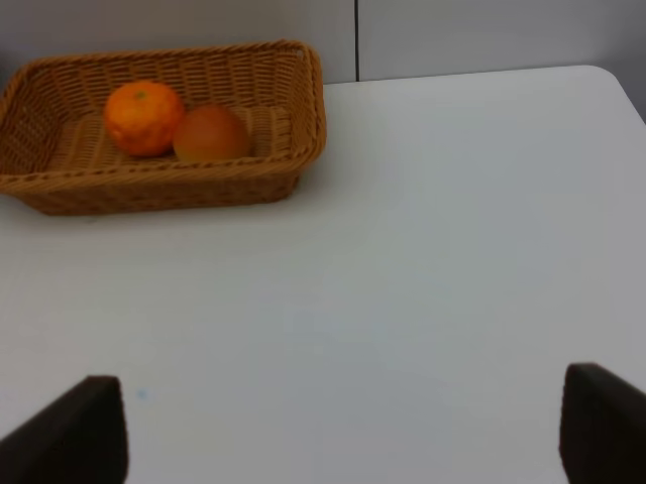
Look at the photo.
Order the tan basket at (152, 186) and point (475, 19) by distance to the camera: which is closest? Answer in a sentence.
=> The tan basket at (152, 186) is closer to the camera.
Distance of point (622, 286) from the lens in mm? Tell me briefly.
=> 462 mm from the camera.
Which is nearer to the camera, would you say: point (502, 297) or point (127, 106)? Tell me briefly.
=> Point (502, 297), it seems.
Is point (478, 61) located more distant from the camera compared to point (207, 199)?
=> Yes.
Let me know the depth of point (581, 341). (Unit: mm) Answer in a sentence.
=> Point (581, 341) sits about 432 mm away.
If I drew a straight line from the tan basket at (152, 186) to point (475, 19), how long would it be in mm? Tell me briefly.
=> Around 367 mm.
Measure point (478, 61) to point (127, 106), straight line. (Unit: mm) Answer in a sentence.
=> I get 369 mm.
